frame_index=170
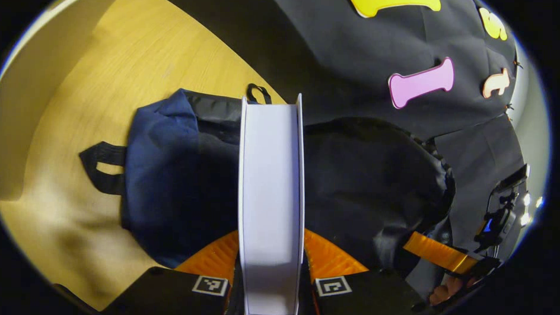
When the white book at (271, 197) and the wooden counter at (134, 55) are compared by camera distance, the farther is the wooden counter.
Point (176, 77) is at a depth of 25.1cm.
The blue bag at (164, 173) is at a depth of 19.5cm.
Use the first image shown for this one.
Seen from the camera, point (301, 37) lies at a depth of 35.4cm.
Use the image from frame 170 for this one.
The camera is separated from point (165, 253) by 16.8cm.
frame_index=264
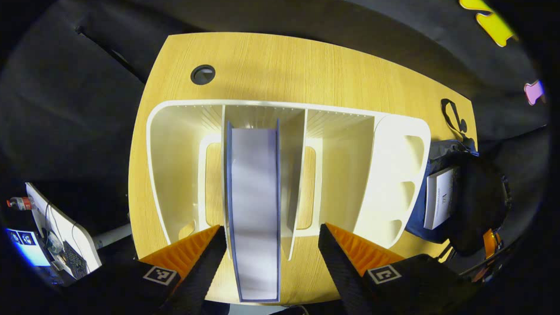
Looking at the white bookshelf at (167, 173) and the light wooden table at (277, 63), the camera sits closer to the white bookshelf.
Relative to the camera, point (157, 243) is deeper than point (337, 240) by 20.0cm.
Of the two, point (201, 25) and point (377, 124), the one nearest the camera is point (377, 124).
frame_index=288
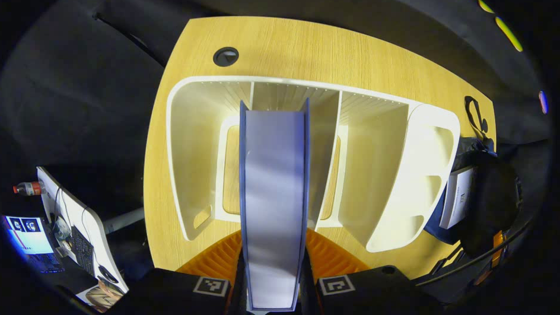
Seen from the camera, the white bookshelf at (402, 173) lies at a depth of 18.4cm.
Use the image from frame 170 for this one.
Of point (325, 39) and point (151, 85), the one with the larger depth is point (325, 39).
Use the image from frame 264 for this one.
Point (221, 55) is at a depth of 37.1cm.
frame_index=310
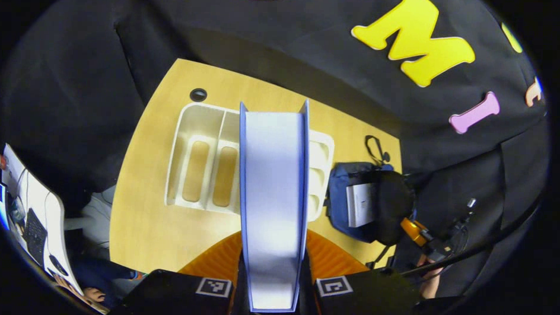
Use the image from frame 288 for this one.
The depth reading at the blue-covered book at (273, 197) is 10.5cm.
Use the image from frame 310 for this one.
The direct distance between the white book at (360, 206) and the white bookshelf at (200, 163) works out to 53.1cm.
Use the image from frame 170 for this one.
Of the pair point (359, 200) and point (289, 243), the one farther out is point (359, 200).
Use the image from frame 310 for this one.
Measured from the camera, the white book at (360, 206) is 59.4cm away.
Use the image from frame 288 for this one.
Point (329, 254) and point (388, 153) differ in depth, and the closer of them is point (329, 254).
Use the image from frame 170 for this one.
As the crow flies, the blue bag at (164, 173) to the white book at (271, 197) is 16.2cm.
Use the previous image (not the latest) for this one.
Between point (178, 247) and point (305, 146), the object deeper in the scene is point (178, 247).
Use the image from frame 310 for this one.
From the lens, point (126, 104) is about 65.1cm away.
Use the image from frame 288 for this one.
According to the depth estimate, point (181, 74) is 34.5cm from the camera.
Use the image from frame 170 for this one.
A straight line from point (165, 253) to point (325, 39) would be 53.0cm long.
